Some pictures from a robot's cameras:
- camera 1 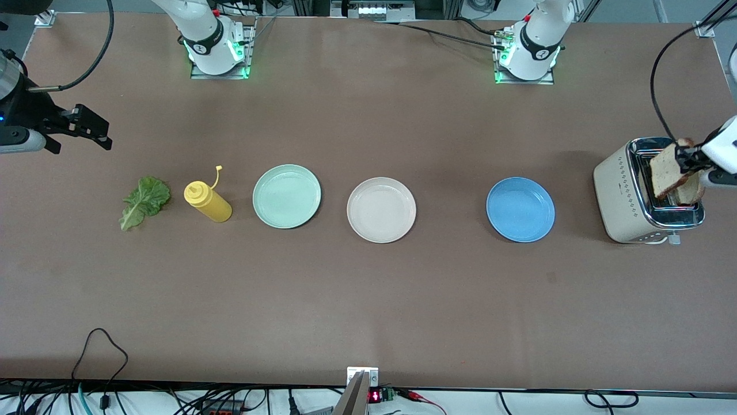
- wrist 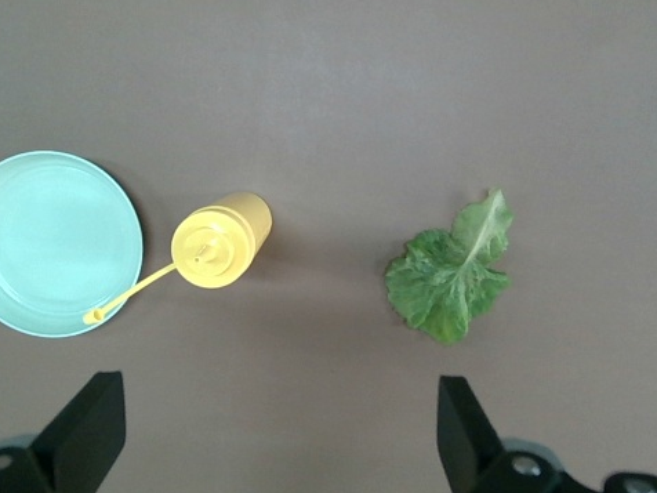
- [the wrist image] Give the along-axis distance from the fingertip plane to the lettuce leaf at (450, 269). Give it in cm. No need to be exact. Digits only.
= 39
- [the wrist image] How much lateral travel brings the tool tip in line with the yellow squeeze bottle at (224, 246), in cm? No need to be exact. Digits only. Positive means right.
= -6
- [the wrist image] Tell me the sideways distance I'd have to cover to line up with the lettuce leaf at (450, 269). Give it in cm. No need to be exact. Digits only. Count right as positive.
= 15
